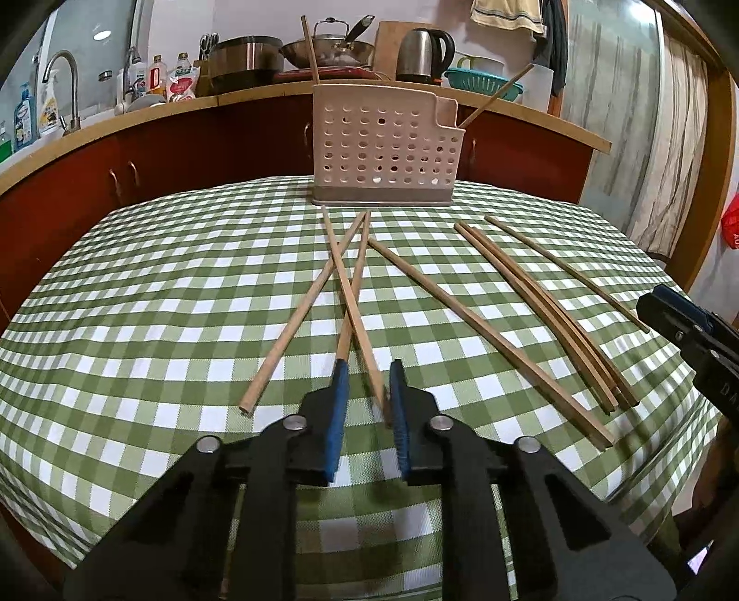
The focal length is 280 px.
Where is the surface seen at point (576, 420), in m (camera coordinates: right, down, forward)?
(0.117, 0.069, 0.120)

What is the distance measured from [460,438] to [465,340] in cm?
10.5

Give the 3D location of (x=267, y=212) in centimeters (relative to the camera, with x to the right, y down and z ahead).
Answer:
(-11.9, -10.0, 30.7)

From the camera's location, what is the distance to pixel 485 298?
8.01 inches

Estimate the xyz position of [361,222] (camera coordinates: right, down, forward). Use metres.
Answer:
(-0.009, -0.078, 0.284)

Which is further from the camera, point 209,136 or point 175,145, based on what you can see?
point 209,136

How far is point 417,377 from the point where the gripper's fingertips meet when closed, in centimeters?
3.0

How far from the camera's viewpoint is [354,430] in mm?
121

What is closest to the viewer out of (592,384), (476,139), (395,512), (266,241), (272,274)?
(395,512)

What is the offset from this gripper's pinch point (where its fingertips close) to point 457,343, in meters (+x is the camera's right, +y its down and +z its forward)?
(0.053, -0.008, 0.034)

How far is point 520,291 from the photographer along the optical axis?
0.684 feet

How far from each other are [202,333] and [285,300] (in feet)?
0.199

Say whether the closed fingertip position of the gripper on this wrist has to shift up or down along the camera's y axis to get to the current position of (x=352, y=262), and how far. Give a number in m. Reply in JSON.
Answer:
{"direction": "up", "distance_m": 0.064}

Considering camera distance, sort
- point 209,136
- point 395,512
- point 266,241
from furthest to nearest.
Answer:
point 209,136 > point 266,241 > point 395,512

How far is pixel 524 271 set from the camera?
0.227 metres

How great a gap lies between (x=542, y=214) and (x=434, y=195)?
201 mm

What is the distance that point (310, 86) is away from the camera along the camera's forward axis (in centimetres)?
57.7

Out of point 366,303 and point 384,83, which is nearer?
point 366,303

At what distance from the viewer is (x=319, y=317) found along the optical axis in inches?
6.96

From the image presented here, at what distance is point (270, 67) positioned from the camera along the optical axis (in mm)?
726

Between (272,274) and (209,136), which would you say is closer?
(272,274)

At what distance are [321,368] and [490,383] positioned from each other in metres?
0.093

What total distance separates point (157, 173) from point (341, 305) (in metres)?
0.705

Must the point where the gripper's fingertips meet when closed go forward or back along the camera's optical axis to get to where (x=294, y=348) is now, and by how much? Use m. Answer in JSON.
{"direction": "forward", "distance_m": 0.024}

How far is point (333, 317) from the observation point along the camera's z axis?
0.582 ft

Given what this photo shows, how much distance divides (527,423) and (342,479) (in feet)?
0.317

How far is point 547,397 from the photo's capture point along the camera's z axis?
0.134 m
